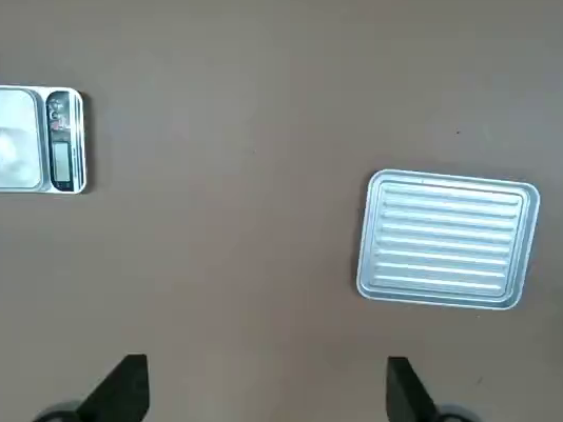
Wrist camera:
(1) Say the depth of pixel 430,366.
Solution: 25.3 inches, roughly.
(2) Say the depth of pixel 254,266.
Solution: 24.7 inches, roughly.
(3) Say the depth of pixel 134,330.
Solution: 25.4 inches, roughly.
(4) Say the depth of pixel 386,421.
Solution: 25.8 inches, roughly.
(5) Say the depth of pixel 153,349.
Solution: 25.6 inches, roughly.
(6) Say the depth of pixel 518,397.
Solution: 25.4 inches, roughly.
